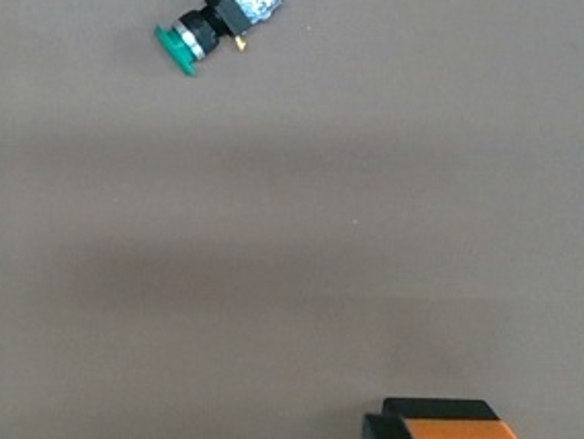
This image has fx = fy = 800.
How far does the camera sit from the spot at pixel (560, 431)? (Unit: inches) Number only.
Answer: 24.3
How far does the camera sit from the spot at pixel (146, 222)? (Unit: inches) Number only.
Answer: 21.1
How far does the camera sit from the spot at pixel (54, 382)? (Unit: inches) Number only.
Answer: 21.9
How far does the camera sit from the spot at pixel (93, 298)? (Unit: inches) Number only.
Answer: 21.4
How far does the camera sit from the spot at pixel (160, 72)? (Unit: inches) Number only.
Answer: 20.1
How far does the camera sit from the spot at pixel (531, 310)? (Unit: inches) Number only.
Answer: 23.2
